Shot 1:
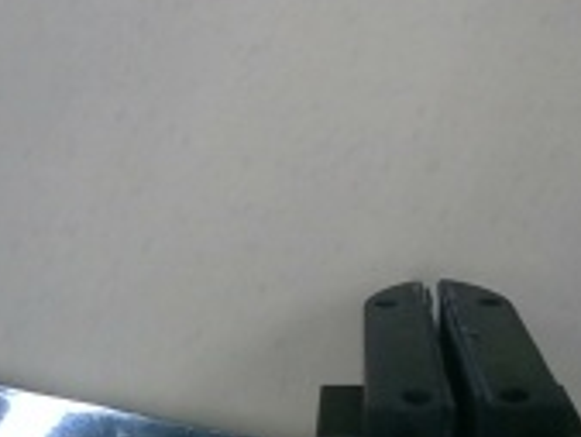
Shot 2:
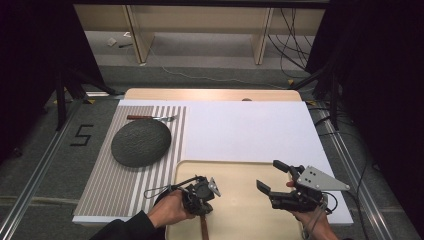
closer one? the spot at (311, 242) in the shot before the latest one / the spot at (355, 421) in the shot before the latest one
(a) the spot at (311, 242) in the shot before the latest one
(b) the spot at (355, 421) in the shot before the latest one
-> (b) the spot at (355, 421) in the shot before the latest one
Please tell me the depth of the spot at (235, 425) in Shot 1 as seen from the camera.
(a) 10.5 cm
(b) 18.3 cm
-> (a) 10.5 cm
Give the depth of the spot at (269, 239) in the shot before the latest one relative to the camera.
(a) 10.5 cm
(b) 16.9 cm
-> (a) 10.5 cm
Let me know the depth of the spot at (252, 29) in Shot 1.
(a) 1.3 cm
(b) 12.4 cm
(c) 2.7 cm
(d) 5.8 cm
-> (b) 12.4 cm
